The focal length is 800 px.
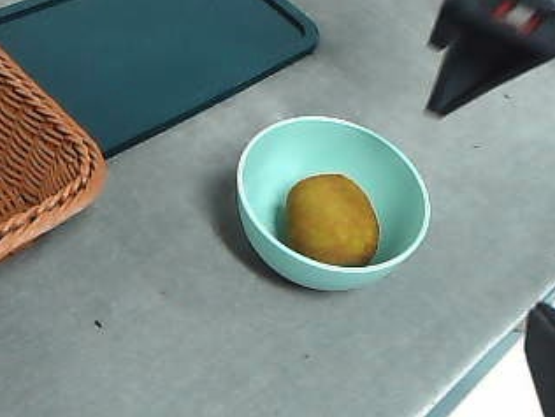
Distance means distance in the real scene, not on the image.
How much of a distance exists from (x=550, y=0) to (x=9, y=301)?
13.94 inches

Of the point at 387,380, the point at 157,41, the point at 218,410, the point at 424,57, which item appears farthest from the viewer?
the point at 424,57

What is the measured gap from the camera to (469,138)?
0.624m

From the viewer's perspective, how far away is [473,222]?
571mm

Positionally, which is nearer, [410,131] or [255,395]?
[255,395]

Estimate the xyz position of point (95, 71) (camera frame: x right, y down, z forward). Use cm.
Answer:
(-13.5, -10.1, 57.9)

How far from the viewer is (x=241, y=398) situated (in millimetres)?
450

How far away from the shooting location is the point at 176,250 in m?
0.500

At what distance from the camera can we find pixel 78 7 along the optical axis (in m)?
0.618

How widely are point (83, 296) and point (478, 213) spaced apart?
11.13 inches

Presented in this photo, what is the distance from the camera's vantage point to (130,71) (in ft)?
1.926

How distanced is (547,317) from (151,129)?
1.505 feet

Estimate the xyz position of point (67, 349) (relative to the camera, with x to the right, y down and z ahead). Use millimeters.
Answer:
(-116, 77, 443)

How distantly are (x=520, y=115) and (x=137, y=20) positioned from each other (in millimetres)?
319

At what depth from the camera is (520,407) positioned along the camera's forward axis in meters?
0.490

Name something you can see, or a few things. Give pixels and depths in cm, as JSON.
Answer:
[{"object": "flat dark teal plate", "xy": [153, 36], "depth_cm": 61.6}, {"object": "bowl", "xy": [266, 217], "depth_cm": 51.6}]

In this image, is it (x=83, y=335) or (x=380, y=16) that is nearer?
(x=83, y=335)

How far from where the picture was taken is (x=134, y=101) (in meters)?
0.568
